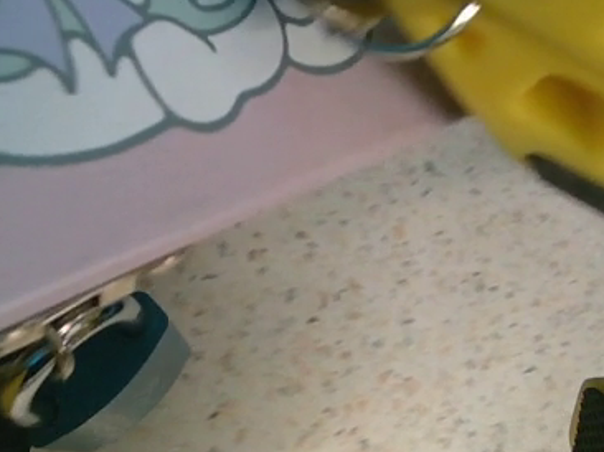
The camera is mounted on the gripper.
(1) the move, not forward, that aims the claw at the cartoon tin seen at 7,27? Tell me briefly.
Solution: Go 2.3cm to the left and 6.0cm up.
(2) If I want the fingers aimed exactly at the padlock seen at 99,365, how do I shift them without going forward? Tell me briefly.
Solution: Correction is 2.9cm to the left and 0.5cm up.
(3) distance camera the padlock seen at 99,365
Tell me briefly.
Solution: Looks like 9.4cm.
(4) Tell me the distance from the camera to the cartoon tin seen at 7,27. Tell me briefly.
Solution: About 5.0cm.
